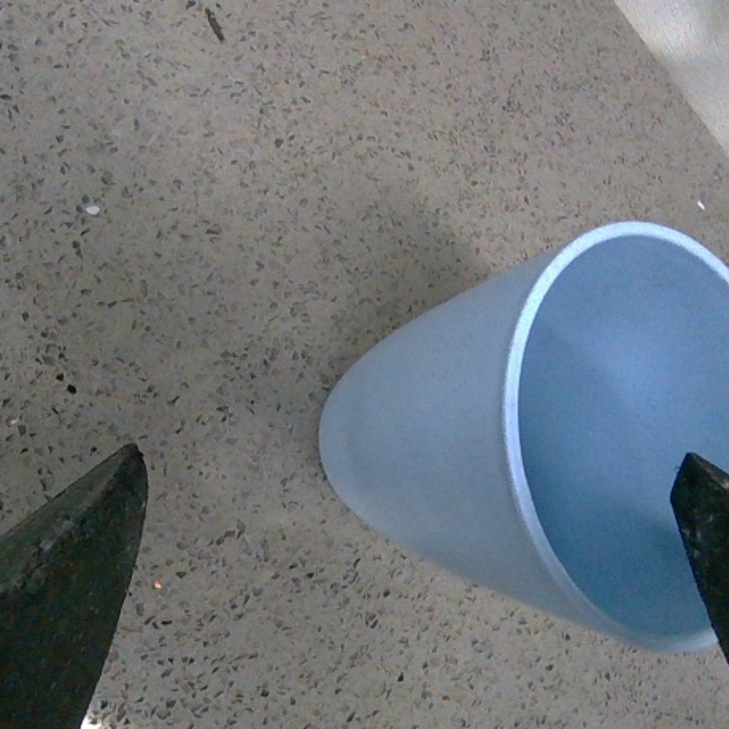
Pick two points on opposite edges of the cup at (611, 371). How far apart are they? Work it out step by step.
Physical span ≈ 7.8 cm
Edges: (482, 584), (692, 239)
Span in the image = √((692 − 482)² + (584 − 239)²) = 404 px
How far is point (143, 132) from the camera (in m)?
0.184
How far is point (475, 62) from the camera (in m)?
0.251
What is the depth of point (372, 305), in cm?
21.0
